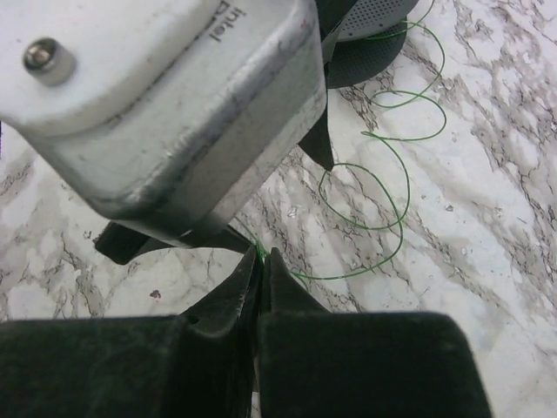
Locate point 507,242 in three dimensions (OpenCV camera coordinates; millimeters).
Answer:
(204, 28, 303)

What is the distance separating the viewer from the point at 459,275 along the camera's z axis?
0.29 m

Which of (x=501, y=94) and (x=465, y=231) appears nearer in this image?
(x=465, y=231)

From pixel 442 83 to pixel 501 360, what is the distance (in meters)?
0.27

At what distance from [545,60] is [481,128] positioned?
12.2 centimetres

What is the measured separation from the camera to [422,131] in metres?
0.34

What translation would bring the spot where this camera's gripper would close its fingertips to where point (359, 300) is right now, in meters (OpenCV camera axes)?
(0.072, 0.056, 0.141)

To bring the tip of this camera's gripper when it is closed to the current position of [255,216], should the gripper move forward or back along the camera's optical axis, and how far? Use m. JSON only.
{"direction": "forward", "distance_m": 0.170}

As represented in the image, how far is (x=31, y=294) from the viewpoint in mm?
300

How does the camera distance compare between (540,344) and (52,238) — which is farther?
(52,238)

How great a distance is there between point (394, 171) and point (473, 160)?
0.262ft

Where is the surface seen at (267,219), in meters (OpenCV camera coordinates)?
(-0.013, 0.008, 0.317)

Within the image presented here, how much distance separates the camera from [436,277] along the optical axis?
29.4cm

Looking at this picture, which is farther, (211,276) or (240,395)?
(211,276)

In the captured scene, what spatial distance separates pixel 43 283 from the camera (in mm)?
303

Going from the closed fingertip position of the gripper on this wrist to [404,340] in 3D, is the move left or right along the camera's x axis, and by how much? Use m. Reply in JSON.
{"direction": "right", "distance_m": 0.017}

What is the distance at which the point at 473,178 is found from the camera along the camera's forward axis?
1.069 ft

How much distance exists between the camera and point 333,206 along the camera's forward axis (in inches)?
12.59

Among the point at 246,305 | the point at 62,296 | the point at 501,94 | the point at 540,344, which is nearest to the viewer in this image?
the point at 246,305

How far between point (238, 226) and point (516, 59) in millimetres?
356

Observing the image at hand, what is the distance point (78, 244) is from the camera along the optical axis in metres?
0.32

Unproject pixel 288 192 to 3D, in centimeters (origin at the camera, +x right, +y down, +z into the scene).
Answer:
(0.7, -1.9, 32.7)

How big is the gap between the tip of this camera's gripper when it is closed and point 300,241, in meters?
0.16

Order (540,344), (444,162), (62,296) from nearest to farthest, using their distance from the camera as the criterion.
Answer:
(540,344) → (62,296) → (444,162)

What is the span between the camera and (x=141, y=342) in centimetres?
3.2

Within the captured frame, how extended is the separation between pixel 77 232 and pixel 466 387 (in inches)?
14.04

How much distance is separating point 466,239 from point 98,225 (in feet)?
1.11
